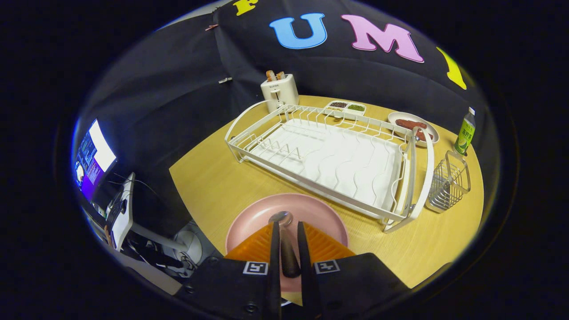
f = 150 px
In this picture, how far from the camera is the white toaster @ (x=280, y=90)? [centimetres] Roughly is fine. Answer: Around 47cm.
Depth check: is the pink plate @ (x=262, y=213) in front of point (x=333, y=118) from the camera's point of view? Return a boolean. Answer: True
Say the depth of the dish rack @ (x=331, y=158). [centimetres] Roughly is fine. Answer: It's about 33cm away.
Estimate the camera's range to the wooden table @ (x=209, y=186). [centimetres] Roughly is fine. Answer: It's about 36cm away.
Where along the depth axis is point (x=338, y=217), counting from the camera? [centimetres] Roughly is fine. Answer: Its depth is about 20cm.
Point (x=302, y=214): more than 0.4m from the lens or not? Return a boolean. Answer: False
